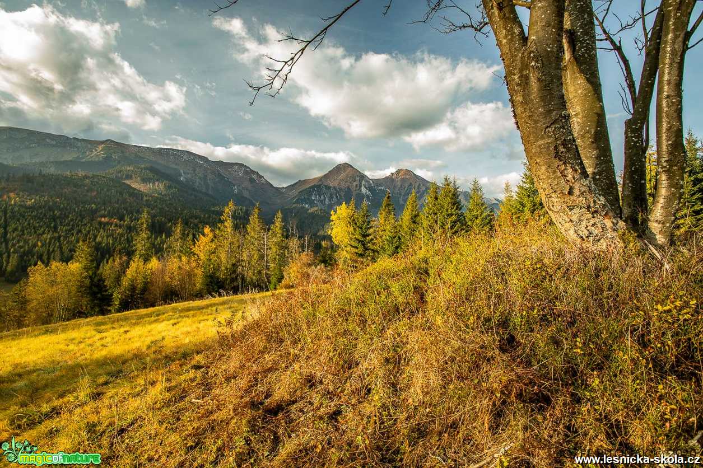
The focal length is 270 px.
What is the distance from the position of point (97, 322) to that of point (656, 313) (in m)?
18.1

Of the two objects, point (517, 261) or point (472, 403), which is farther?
point (517, 261)

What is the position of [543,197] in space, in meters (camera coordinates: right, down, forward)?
(2.10, -0.40, 2.92)

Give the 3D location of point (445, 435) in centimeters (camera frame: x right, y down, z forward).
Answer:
(75, 160, 212)

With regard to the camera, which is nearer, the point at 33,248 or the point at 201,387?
the point at 201,387

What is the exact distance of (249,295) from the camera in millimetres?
5789

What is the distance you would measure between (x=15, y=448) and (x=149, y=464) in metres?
1.91

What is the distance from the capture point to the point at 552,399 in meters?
1.98

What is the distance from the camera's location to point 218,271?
37.6 meters

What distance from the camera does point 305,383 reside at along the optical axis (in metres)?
3.16

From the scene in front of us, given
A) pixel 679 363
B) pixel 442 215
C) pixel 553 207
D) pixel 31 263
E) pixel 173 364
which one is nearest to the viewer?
pixel 679 363

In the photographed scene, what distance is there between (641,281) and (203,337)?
26.3 ft

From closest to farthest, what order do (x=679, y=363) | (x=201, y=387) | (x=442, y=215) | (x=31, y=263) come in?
(x=679, y=363) → (x=201, y=387) → (x=442, y=215) → (x=31, y=263)

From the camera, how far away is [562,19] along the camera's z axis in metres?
2.69

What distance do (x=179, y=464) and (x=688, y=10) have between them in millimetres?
6891

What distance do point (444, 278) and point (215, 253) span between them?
151 ft

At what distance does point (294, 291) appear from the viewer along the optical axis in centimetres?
524

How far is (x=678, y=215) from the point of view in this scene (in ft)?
9.30

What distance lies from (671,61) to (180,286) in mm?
47790

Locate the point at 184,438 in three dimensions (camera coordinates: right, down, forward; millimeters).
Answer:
(-1675, 2041, 2672)

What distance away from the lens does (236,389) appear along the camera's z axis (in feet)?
10.8

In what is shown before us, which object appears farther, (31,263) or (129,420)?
(31,263)

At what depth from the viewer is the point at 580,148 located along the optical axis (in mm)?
2973
